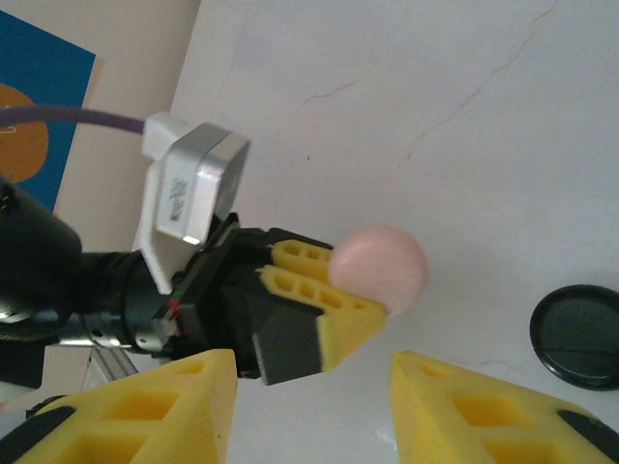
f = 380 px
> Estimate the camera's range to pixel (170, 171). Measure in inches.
5.7 in
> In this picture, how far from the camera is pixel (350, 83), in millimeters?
359 mm
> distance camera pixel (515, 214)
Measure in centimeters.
22.9 cm
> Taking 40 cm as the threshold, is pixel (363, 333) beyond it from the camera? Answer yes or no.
no
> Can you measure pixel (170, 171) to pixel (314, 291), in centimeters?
8.4 cm
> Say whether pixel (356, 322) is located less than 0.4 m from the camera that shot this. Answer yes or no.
yes
